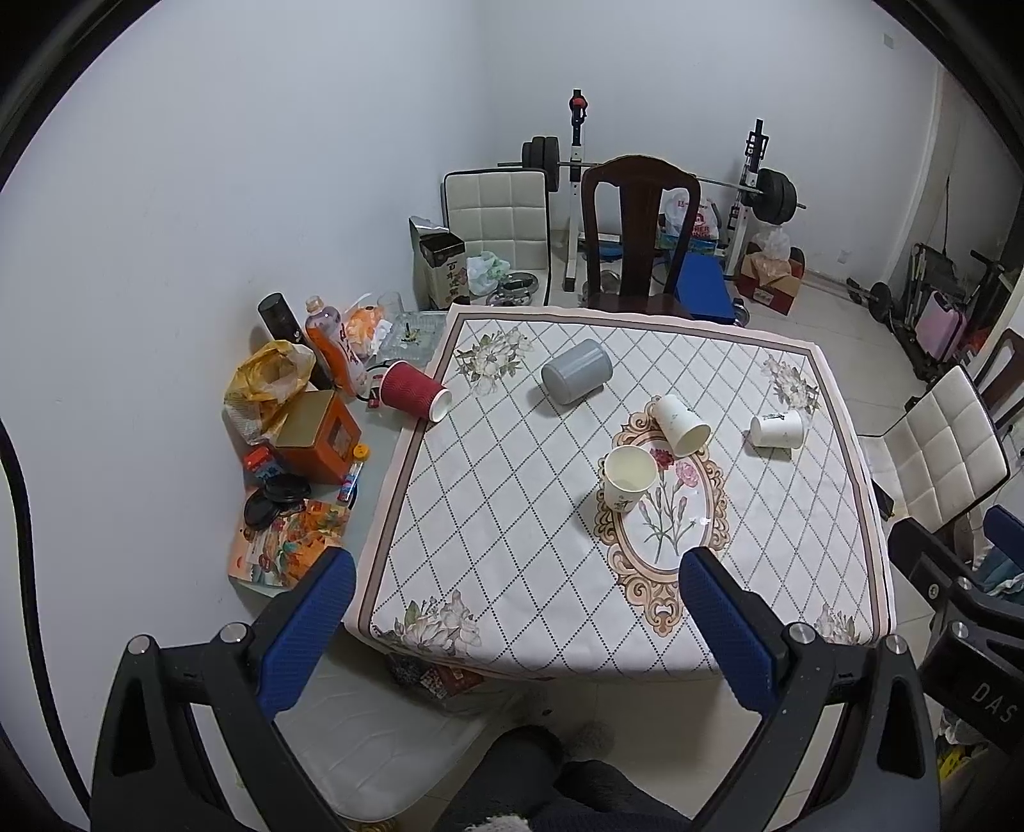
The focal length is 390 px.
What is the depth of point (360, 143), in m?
0.73
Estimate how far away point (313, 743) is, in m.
0.48
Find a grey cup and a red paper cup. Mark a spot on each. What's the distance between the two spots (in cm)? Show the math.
Grey cup: pixel (581, 368), depth: about 64.0 cm
Red paper cup: pixel (410, 391), depth: about 64.8 cm
Offset in the image plane: about 28.9 cm
Depth offset = 64.8 - 64.0 = 0.8 cm
Total distance = sqrt(offset in the image plane^2 + depth offset^2) = sqrt(28.9^2 + 0.8^2) = 28.9 cm
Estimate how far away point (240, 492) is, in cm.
57.9
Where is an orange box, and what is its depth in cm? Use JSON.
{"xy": [318, 434], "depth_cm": 55.2}
